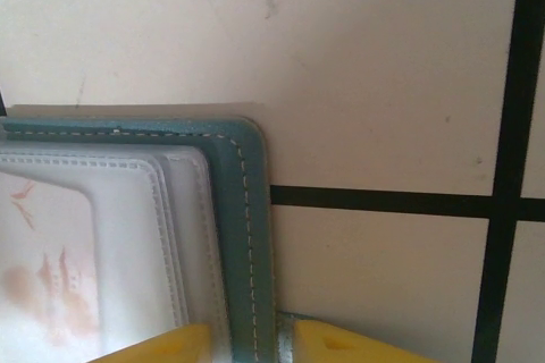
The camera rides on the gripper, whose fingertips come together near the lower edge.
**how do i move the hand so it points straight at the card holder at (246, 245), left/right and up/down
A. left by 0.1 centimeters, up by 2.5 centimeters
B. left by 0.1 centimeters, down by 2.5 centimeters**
A

